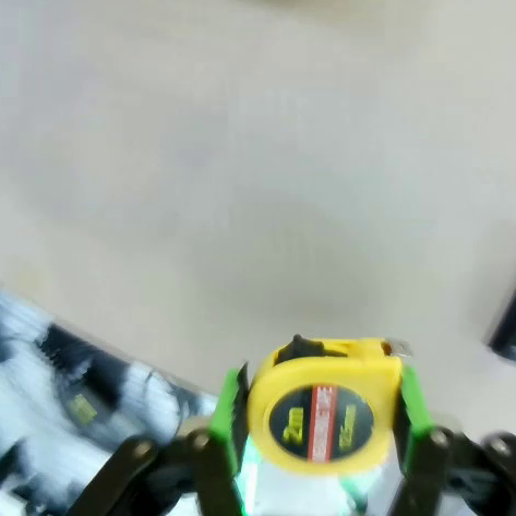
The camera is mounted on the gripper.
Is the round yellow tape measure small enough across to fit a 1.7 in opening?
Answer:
no
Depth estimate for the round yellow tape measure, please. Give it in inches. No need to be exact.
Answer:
5 in
